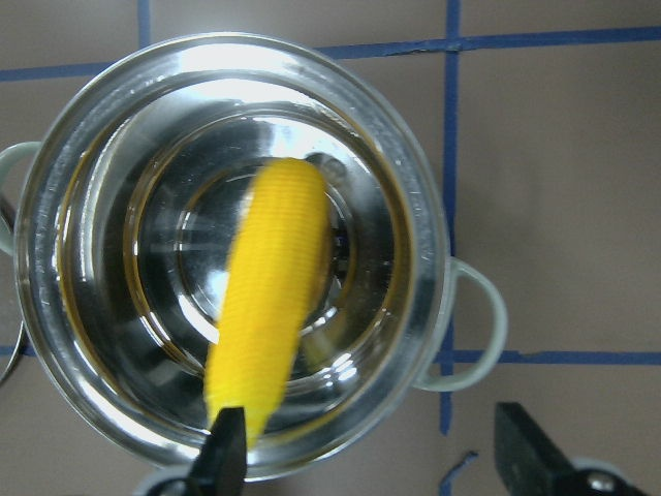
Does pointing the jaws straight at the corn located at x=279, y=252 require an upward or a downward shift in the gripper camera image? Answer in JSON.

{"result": "up"}

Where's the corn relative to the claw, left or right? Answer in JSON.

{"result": "left"}

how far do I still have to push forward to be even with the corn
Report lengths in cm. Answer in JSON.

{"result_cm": 9.5}

